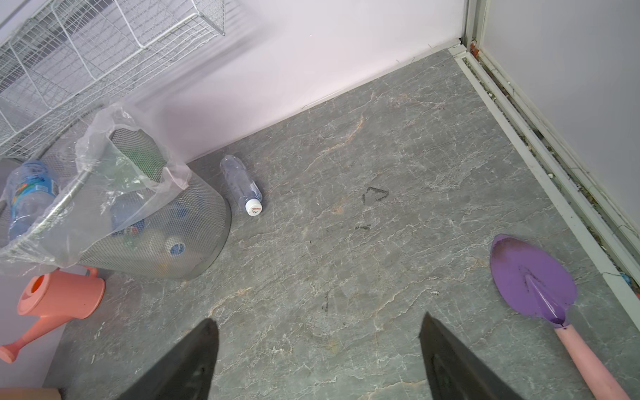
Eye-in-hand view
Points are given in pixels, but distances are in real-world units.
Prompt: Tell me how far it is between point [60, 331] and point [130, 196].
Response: 23.3 in

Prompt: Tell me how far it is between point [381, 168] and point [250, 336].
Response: 14.8 in

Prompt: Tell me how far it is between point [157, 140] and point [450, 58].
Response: 23.7 in

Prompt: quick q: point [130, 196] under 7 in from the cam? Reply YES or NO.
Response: NO

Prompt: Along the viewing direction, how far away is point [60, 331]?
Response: 24.8 in

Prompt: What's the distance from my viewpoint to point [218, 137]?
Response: 27.9 in

